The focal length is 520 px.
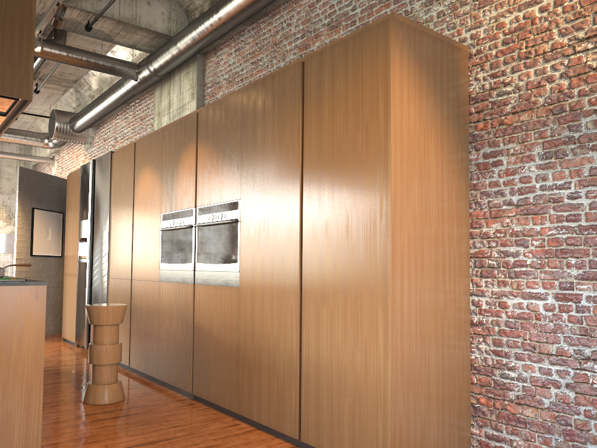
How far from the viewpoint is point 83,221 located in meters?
8.31

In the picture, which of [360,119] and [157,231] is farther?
[157,231]

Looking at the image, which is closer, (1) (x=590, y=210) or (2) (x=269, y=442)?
(1) (x=590, y=210)

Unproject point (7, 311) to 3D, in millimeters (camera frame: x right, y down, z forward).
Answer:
(-1906, 462, 3389)

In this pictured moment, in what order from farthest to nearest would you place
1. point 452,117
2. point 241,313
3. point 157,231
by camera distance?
point 157,231 > point 241,313 > point 452,117

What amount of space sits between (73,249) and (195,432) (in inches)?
225

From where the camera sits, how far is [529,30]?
354cm

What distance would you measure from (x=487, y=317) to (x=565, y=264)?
680mm

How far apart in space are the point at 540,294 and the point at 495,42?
183 cm

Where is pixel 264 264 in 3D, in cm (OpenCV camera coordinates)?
(-28, 20, 434)

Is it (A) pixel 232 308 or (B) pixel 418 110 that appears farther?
(A) pixel 232 308

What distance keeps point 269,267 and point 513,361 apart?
77.3 inches

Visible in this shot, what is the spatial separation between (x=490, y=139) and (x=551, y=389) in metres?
1.76

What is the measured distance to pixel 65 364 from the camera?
7144mm

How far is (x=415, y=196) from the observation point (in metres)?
3.43

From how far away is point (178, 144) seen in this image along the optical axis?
576 cm

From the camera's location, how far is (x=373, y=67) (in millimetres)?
3432

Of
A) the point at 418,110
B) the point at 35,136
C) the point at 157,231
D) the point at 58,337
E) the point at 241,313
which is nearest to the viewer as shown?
the point at 418,110

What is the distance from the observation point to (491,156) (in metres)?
3.73

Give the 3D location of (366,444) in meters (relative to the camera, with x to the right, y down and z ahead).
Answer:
(0.44, 1.32, 3.35)

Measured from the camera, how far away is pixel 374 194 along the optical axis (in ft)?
11.1

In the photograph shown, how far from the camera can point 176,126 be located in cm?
582

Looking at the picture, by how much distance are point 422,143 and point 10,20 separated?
2916 mm
